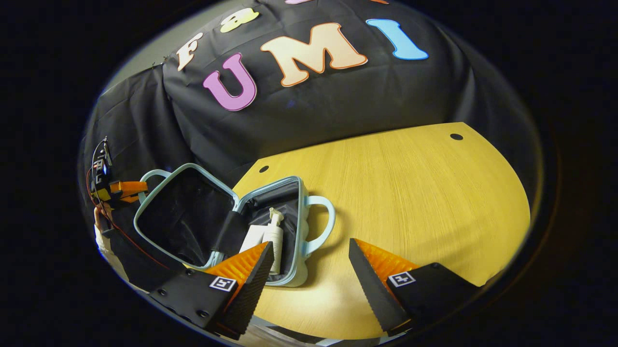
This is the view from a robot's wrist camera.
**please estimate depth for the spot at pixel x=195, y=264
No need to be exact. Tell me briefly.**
11 inches.

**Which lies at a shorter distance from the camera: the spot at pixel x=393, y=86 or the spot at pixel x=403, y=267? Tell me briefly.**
Closer: the spot at pixel x=403, y=267

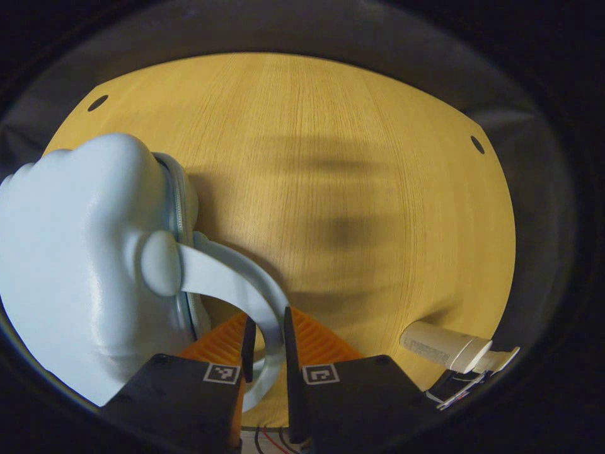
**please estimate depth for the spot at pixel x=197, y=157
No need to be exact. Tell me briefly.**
7 inches.

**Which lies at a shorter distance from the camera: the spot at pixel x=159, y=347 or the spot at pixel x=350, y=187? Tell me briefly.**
Closer: the spot at pixel x=159, y=347

